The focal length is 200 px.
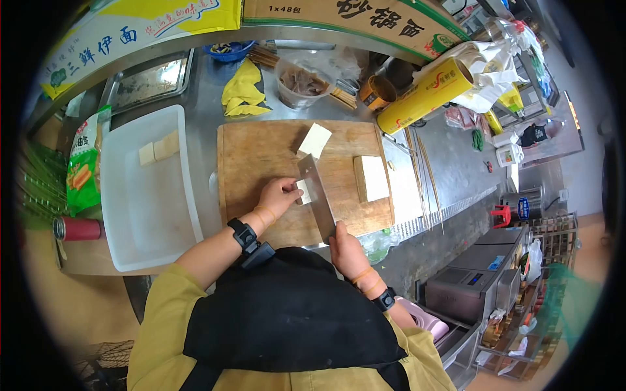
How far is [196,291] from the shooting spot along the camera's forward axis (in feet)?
0.747

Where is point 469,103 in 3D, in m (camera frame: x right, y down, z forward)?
(0.538, -0.300, 0.483)

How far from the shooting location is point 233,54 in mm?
497

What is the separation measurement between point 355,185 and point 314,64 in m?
0.431

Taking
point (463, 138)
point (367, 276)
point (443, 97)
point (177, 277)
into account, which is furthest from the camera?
point (463, 138)

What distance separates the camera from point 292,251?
45.4cm

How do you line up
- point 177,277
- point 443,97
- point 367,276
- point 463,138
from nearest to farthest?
1. point 177,277
2. point 367,276
3. point 443,97
4. point 463,138

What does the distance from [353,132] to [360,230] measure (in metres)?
0.293

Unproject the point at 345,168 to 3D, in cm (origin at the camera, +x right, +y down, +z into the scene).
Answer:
(8.8, -6.2, 54.6)

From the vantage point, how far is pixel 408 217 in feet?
5.470

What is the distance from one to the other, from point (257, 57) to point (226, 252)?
59.5 centimetres

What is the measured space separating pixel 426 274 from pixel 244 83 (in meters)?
2.099

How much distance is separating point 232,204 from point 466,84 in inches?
25.20

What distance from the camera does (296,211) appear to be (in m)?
0.497

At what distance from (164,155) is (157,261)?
282mm

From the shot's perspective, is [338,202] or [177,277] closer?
[177,277]

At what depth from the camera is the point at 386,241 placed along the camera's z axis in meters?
1.056

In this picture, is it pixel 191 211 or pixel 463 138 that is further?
pixel 463 138

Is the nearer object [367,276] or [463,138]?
[367,276]

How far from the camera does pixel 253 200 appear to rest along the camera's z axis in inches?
18.65

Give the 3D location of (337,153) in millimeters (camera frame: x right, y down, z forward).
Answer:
(67, -104, 548)

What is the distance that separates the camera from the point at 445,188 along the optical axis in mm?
742

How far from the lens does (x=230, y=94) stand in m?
0.472
